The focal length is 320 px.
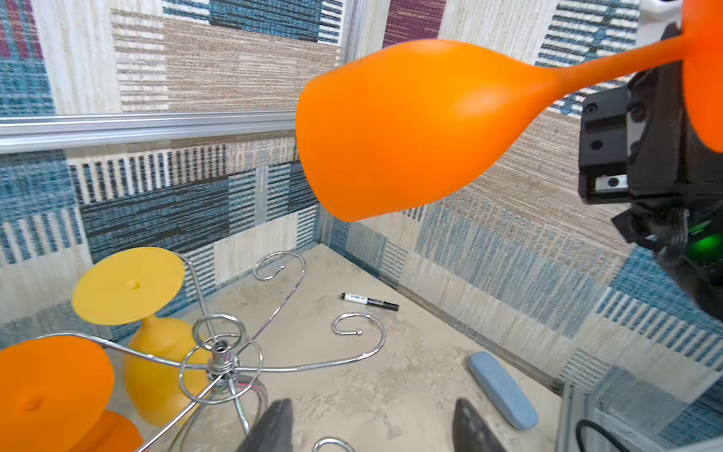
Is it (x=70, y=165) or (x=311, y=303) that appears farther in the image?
(x=311, y=303)

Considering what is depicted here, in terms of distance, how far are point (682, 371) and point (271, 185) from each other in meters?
0.92

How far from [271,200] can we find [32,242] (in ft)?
1.42

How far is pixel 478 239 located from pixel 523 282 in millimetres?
131

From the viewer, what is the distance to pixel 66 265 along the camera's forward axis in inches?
20.27

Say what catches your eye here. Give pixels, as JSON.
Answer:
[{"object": "chrome wine glass rack", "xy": [220, 358]}, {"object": "orange wine glass", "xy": [401, 128]}]

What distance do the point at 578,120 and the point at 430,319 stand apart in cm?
50.8

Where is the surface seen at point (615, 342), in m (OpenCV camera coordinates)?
(0.518, 0.223, 0.642)

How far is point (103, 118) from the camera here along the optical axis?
42.4 cm

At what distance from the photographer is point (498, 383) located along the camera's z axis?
2.099 feet

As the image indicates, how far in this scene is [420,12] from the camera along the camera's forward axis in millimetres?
684

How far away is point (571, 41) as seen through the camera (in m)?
0.55

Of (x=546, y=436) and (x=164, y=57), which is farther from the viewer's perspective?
(x=546, y=436)

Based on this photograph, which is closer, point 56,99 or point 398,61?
point 398,61

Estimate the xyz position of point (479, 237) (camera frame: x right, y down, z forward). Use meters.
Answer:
(0.274, 0.025, 0.747)

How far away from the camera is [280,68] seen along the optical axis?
26.63 inches

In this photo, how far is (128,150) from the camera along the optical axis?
52.3cm

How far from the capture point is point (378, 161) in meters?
0.15
